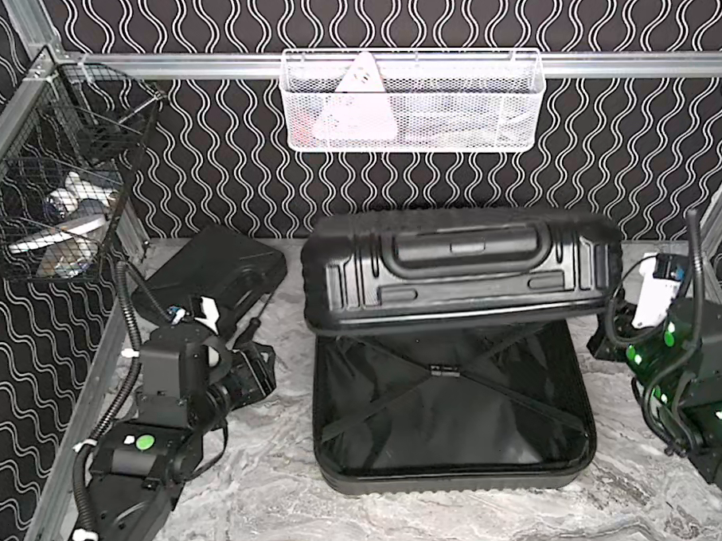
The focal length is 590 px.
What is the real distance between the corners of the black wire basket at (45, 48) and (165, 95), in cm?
19.0
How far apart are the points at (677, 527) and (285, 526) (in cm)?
57.3
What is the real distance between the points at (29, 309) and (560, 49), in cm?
92.6
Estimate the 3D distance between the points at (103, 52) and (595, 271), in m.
0.831
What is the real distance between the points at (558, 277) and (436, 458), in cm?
38.0
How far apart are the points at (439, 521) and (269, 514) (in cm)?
25.2
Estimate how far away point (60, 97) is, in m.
0.932
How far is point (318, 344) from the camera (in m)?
0.945
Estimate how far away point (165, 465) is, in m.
0.527
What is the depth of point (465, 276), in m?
0.696
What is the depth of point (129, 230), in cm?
121.6
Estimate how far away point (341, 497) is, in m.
0.889
